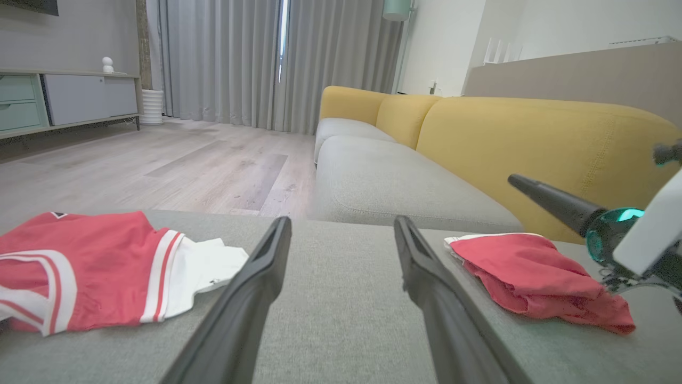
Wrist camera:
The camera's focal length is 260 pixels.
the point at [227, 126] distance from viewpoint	331cm
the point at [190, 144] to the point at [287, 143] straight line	96cm
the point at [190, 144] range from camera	226cm
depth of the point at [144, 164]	166cm
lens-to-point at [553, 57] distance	109cm
